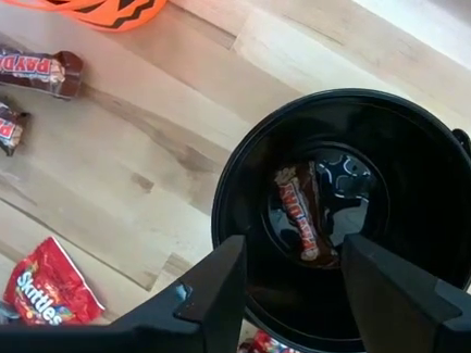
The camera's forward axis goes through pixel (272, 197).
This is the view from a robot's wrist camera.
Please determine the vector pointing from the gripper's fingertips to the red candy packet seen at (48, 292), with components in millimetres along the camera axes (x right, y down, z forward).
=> (-206, 68, 199)
